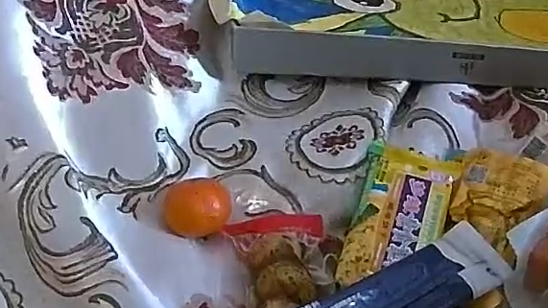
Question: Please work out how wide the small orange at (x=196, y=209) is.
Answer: About 3.9cm.

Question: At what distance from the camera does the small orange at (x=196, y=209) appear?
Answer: About 38.7cm.

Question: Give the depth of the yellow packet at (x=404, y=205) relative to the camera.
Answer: About 40.1cm.

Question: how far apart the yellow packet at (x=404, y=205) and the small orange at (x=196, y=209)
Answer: About 11.8cm.

